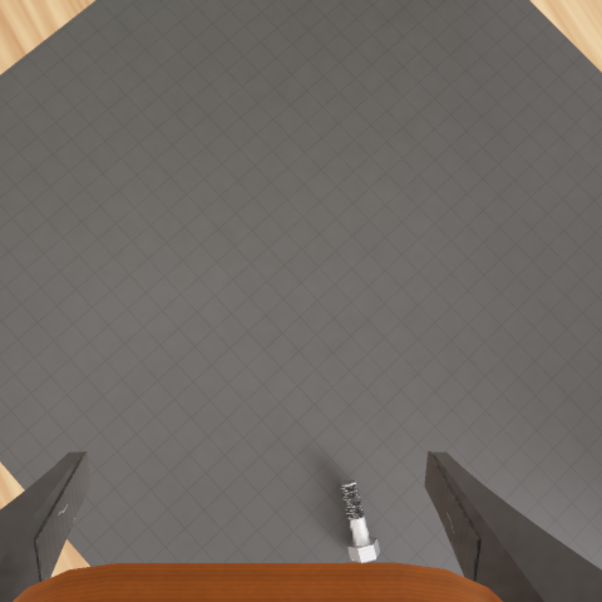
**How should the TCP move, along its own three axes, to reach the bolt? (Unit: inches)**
The displacement from the fingertips to the bolt in the end-effector frame is 1.8 inches to the right, 3.8 inches down and 3.8 inches forward.

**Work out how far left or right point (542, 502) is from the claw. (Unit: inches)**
In the left-right direction, point (542, 502) is displaced from the claw by 5.5 inches to the right.

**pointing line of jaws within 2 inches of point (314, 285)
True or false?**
true

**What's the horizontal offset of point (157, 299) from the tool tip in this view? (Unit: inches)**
The sideways correction needed to align the end effector with point (157, 299) is 1.9 inches to the left.

